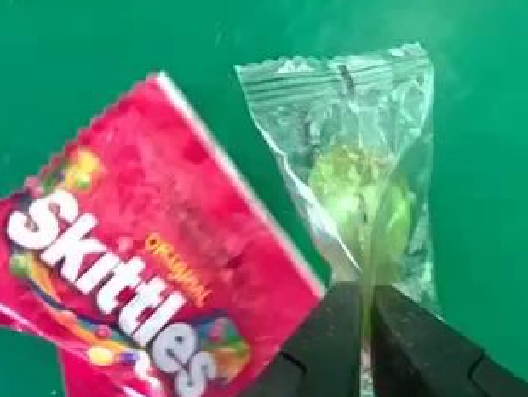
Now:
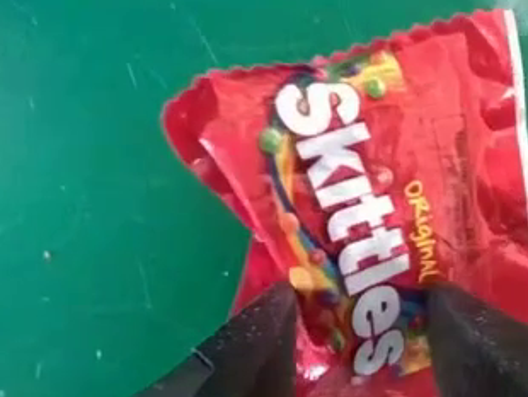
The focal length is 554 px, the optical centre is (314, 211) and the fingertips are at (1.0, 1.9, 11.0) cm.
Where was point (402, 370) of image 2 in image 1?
[226, 377]
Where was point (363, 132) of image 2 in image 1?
[90, 220]
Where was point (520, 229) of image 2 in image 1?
[259, 223]
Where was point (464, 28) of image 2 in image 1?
[131, 103]
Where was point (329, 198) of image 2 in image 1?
[88, 283]
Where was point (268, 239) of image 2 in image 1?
[58, 340]
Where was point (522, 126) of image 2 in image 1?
[216, 150]
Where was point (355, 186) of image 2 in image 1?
[104, 264]
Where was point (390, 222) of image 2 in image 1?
[147, 275]
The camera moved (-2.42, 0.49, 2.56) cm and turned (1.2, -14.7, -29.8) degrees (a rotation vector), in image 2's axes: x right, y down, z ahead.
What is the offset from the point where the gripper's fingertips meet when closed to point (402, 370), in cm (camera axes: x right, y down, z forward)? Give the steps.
Match in image 1: (226, 377)
Lens distortion: small
Corrected for the turn = (226, 377) rotated by (-1.2, 14.7, 29.8) degrees = (290, 356)
Shift in x = 290 - 402 = -112 px
Pixels from centre = 290 - 314 = -24 px
Depth = (focal length * move right - pixels from centre * move ahead) / shift = (554 * (-2.42) - (-24) * 2.56) / (-112) = (-1340.68 - (-61.44)) / (-112) = -1279.24 / (-112) = 11.4 cm
Right of the camera = (x - centre x) * depth / focal length = (402 - 314) * 11.4 / 554 = 1.8 cm
Down from the camera = (y - centre y) * depth / focal length = (370 - 211) * 11.4 / 554 = 3.3 cm
From the fingertips = (right, down, depth) - fingertips = (1.8, 3.3, 11.4) - (1.0, 1.9, 11.0) = (0.8, 1.4, 0.4) cm
Between the fingers? maybe
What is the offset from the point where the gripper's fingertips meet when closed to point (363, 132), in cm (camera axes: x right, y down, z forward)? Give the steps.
Match in image 1: (90, 220)
Lens distortion: small
Corrected for the turn = (90, 220) rotated by (-1.2, 14.7, 29.8) degrees = (257, 160)
Shift in x = 257 - 363 = -106 px
Pixels from centre = 257 - 314 = -57 px
Depth = (focal length * move right - pixels from centre * move ahead) / shift = (554 * (-2.42) - (-57) * 2.56) / (-106) = (-1340.68 - (-145.92)) / (-106) = -1194.76 / (-106) = 11.3 cm
Right of the camera = (x - centre x) * depth / focal length = (363 - 314) * 11.3 / 554 = 1.0 cm
Down from the camera = (y - centre y) * depth / focal length = (132 - 211) * 11.3 / 554 = -1.6 cm
From the fingertips = (right, down, depth) - fingertips = (1.0, -1.6, 11.3) - (1.0, 1.9, 11.0) = (0.0, -3.5, 0.3) cm
Between the fingers? no
